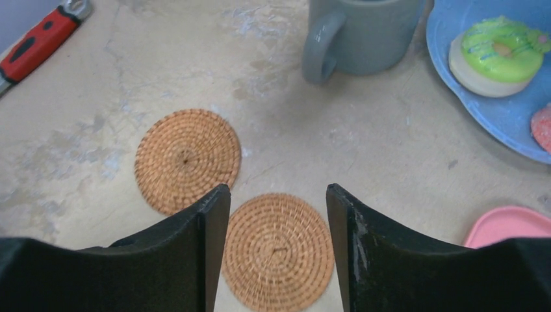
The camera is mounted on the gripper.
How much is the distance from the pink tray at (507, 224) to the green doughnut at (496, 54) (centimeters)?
About 13.5cm.
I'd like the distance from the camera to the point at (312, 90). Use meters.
About 0.280m.
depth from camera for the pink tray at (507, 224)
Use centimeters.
About 22.2cm.
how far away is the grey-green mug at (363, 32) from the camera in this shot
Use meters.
About 0.241m.
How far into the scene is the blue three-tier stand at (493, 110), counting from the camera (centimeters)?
About 24.2cm.
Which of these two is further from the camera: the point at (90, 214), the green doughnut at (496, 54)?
The point at (90, 214).
